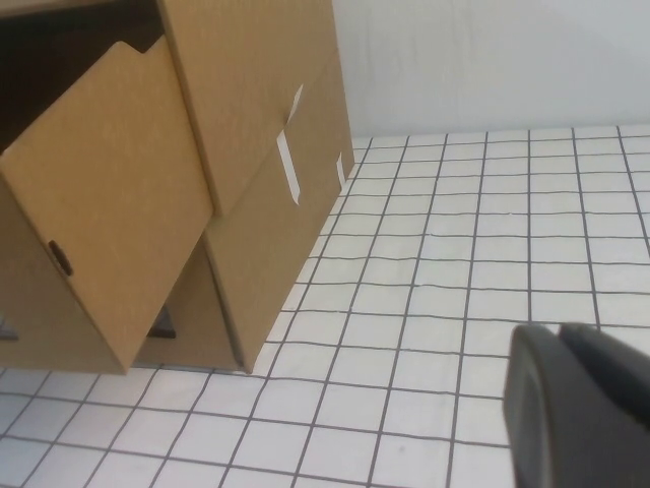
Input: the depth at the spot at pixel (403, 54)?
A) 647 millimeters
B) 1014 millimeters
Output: A
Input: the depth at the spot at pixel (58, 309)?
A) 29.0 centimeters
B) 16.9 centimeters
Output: A
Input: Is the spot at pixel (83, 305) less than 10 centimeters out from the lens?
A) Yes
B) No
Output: B
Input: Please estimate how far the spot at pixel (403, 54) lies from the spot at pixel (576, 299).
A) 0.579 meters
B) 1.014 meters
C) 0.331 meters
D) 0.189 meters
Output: C
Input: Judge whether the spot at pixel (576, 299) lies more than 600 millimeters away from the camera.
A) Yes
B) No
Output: B
